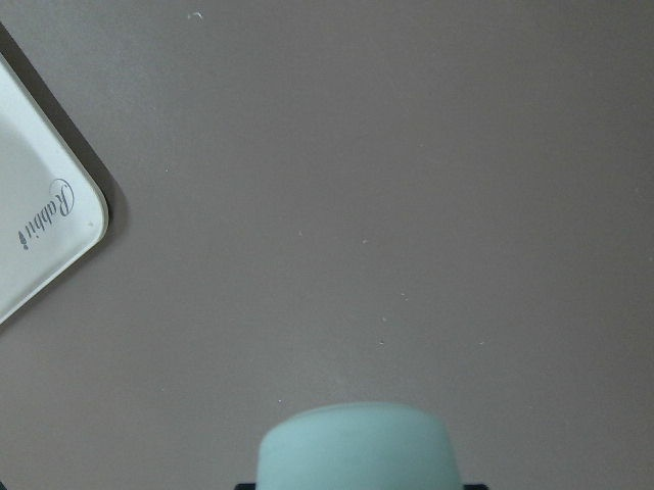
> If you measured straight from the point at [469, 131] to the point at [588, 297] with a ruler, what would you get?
12.9 cm.
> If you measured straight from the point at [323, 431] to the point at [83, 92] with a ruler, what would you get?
34.1 cm.
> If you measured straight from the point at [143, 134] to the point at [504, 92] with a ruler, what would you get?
25.3 cm.
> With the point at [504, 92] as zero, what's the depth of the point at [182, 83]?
5.7 cm.
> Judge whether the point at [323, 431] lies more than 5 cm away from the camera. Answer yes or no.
Yes.
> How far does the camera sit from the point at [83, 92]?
35.8 cm.
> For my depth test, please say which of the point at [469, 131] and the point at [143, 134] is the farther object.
The point at [143, 134].
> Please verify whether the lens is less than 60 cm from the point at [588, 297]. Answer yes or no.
Yes.
